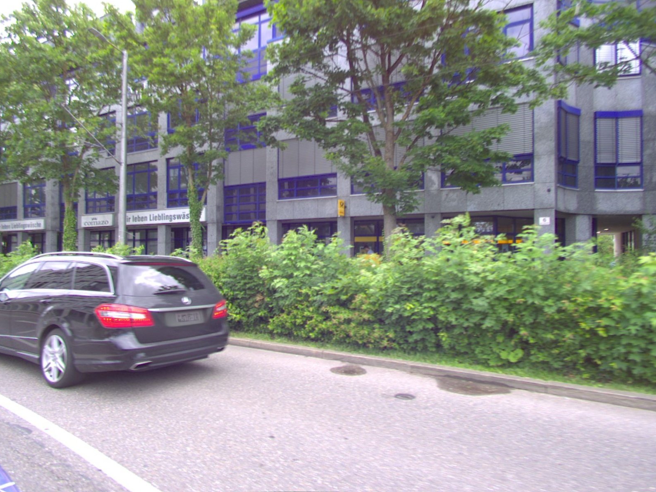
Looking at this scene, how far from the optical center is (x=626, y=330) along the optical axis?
4.62 metres

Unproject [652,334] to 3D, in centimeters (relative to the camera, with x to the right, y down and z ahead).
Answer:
(329, 87, 444)

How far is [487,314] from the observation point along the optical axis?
17.5 ft

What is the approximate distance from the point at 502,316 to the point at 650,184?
15.5 metres

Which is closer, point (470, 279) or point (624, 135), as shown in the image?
point (470, 279)

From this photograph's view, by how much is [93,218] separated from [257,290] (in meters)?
24.9

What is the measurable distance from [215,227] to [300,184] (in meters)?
5.32

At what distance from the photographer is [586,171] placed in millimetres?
16609

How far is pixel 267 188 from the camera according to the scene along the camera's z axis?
1949 cm

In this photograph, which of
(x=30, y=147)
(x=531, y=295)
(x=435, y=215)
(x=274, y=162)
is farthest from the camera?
(x=30, y=147)

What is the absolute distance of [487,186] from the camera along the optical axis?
15.3 metres

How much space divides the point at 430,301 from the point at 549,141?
11.7 meters

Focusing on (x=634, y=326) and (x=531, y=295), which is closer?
(x=634, y=326)

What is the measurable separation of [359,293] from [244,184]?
15619 mm

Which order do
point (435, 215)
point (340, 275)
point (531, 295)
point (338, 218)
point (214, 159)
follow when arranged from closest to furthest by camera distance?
1. point (531, 295)
2. point (340, 275)
3. point (214, 159)
4. point (435, 215)
5. point (338, 218)

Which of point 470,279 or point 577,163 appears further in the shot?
point 577,163

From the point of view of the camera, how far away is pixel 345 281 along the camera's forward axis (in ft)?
21.7

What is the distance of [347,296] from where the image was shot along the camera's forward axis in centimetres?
627

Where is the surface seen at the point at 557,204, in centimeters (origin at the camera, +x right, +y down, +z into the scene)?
(775, -137, 1458)

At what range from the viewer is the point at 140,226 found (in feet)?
76.4

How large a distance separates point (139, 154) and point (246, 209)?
26.8 feet

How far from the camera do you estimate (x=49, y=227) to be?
27316 mm

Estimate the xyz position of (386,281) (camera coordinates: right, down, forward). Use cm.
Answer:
(81, 49, 580)
